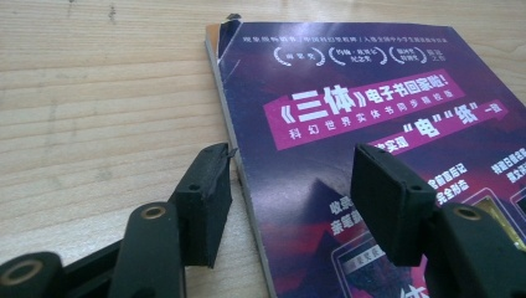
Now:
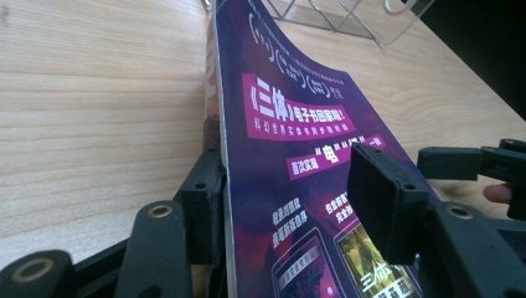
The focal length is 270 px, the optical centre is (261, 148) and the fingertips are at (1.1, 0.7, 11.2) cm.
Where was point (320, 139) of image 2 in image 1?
[411, 114]
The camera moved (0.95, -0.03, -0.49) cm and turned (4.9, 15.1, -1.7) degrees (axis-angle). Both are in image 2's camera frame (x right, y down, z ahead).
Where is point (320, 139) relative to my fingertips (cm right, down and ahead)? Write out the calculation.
Same point in image 1: (411, 114)
Lens distortion: small
Without the rotation = (411, 114) rotated by (-4.9, -15.1, 1.7) degrees = (328, 143)
Parallax in x = 328 - 320 = 8 px, too small to triangulate
Depth ≈ 16.8 cm
Right of the camera = (x - centre x) · depth / focal length = (320 - 261) · 16.8 / 270 = 3.7 cm
Down from the camera = (y - centre y) · depth / focal length = (139 - 148) · 16.8 / 270 = -0.6 cm
Offset = (right, down, depth) - fingertips = (3.7, -0.6, 16.8) - (1.1, 0.7, 11.2) = (2.6, -1.3, 5.6) cm
Is that point where the fingertips would close? no
